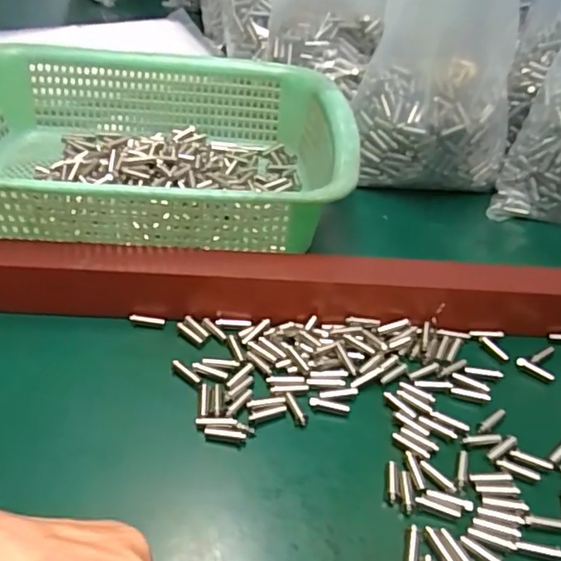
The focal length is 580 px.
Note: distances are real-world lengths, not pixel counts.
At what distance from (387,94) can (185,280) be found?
0.23 meters

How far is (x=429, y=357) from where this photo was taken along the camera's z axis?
34.5 centimetres

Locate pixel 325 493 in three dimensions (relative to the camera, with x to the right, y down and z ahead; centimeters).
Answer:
(2.2, 10.3, 27.9)

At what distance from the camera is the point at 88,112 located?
1.683 ft

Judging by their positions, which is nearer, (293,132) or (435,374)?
(435,374)

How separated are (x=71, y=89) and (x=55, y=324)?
0.771 feet

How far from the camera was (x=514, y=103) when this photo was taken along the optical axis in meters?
0.52

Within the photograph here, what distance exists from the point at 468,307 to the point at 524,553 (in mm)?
147

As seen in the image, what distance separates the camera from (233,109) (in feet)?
1.69

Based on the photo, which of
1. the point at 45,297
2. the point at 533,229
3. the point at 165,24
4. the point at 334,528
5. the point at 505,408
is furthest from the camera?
the point at 165,24

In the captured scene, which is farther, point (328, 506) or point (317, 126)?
point (317, 126)

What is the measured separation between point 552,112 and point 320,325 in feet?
0.82

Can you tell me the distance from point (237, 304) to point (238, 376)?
0.05 metres

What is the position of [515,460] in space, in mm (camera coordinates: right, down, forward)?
(119, 92, 291)

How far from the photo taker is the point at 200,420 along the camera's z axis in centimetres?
30.3

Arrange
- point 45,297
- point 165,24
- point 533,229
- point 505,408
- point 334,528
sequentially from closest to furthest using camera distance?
point 334,528
point 505,408
point 45,297
point 533,229
point 165,24

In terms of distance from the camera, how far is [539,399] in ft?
1.08

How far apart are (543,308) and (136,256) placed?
0.25 metres

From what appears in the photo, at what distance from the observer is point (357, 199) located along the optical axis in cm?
50.0

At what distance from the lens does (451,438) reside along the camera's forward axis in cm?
30.1

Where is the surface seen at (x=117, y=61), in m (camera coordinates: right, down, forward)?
(-0.135, -0.181, 0.497)

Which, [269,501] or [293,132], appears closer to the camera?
[269,501]

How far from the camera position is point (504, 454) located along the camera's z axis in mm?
294
